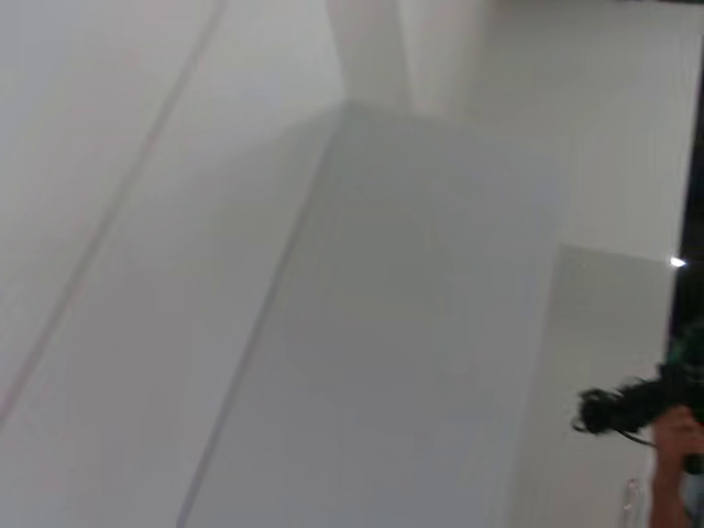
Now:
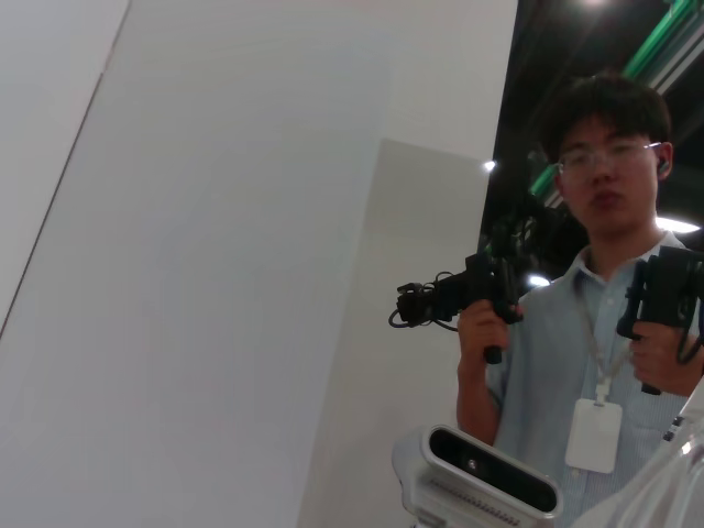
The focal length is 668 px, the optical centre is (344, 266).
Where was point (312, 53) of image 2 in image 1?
[485, 170]
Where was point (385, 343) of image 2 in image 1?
[562, 448]
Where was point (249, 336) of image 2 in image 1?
[427, 435]
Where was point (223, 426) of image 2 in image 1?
out of view
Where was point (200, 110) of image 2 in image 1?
[383, 226]
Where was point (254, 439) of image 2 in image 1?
out of view
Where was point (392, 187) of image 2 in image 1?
[564, 285]
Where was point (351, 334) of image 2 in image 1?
[524, 437]
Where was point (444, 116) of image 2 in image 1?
[618, 212]
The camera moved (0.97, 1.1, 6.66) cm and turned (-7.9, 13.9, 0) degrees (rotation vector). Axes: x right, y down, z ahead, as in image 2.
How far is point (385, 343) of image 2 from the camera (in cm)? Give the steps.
Same point in image 1: (562, 448)
Lens distortion: small
With the camera's turn undone = (562, 448) rotated by (7.9, -13.9, 0) degrees = (389, 346)
Parallax in x = 389 − 385 = 4 px, too small to triangulate
Estimated depth ≈ 175.2 cm
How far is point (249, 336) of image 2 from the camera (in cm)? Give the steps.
Same point in image 1: (427, 435)
Lens distortion: small
With the camera's turn undone = (427, 435) rotated by (7.9, -13.9, 0) degrees = (264, 339)
Parallax in x = 264 − 249 = 15 px
Pixels from centre = 264 − 344 = -80 px
Depth = (focal length × move right − pixels from centre × move ahead) / parallax = (668 × 0.97 − (-80) × 6.66) / 15 = (647.96 − (-532.8)) / 15 = 1180.76 / 15 = 78.7 cm
